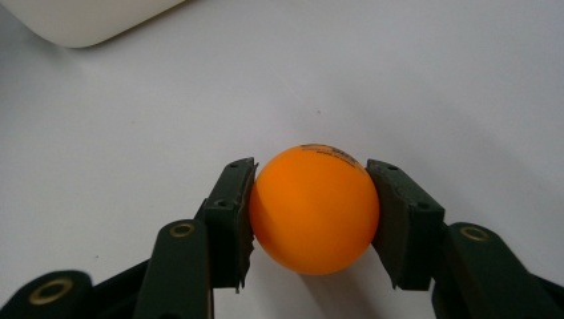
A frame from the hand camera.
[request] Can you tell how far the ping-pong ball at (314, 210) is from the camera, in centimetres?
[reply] approx. 6.4 centimetres
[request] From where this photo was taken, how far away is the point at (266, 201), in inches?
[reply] approx. 2.7 inches
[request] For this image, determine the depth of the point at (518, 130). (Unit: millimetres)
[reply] approx. 133 millimetres
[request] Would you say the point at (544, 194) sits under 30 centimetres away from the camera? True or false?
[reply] true
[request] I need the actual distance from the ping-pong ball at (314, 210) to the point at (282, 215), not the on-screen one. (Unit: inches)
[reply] approx. 0.3 inches
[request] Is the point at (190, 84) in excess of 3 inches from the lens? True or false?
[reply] true
